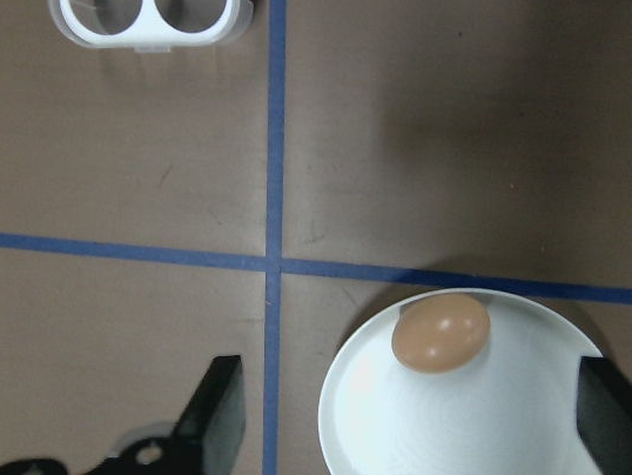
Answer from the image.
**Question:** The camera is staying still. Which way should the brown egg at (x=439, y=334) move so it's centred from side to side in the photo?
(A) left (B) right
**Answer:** A

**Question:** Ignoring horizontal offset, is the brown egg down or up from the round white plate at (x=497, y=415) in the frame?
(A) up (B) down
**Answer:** A

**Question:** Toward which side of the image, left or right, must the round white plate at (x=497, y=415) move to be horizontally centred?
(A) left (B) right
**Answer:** A

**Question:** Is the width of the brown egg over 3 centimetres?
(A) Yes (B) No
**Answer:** A

